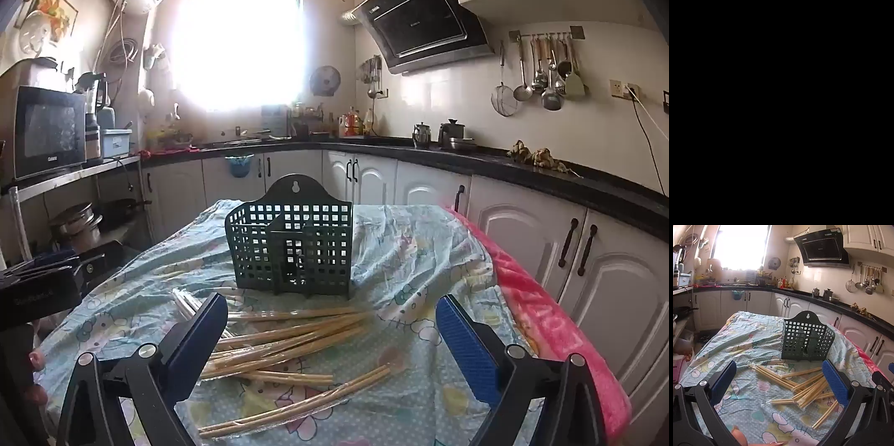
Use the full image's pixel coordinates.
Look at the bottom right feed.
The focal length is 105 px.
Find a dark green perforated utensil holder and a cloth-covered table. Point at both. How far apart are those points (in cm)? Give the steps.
Dark green perforated utensil holder: pixel (806, 340), depth ~ 33.5 cm
Cloth-covered table: pixel (747, 342), depth ~ 40.8 cm
Offset across the image ~ 21.7 cm
Depth offset = 40.8 - 33.5 = 7.3 cm
Straight-line distance = sqrt(offset across the image**2 + depth offset**2) = sqrt(21.7**2 + 7.3**2) = 22.9 cm
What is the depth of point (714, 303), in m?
1.242
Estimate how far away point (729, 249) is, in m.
1.369
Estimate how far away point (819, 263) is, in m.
1.286
